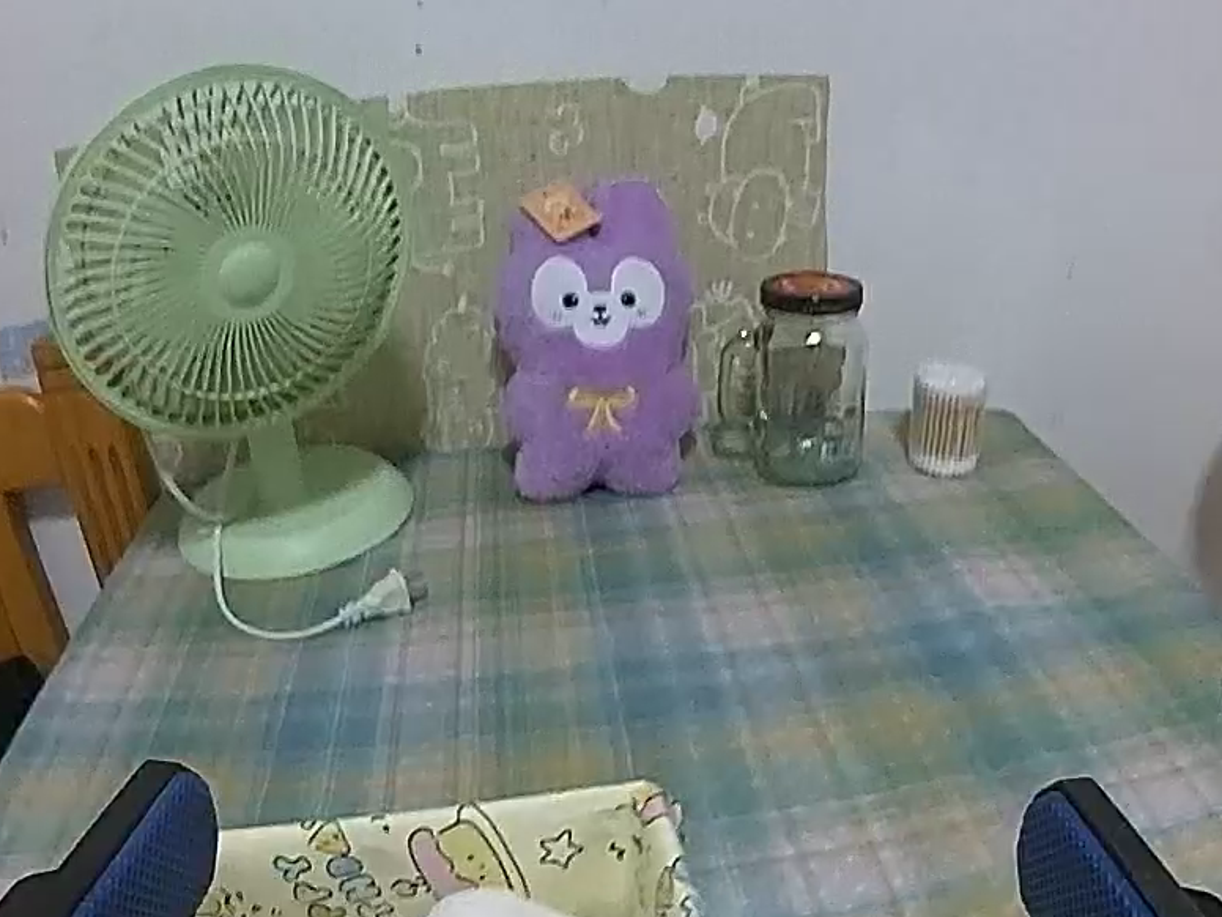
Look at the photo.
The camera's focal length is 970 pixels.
Q: To carry something from the green desk fan at pixel (227, 233) over to the purple plush rabbit at pixel (586, 312), which direction in the camera image does the arm travel, left or right?
A: right
Q: If the gripper were lined up over the green desk fan at pixel (227, 233) but meant to reach the purple plush rabbit at pixel (586, 312), which way should it shift in the image, left or right?
A: right
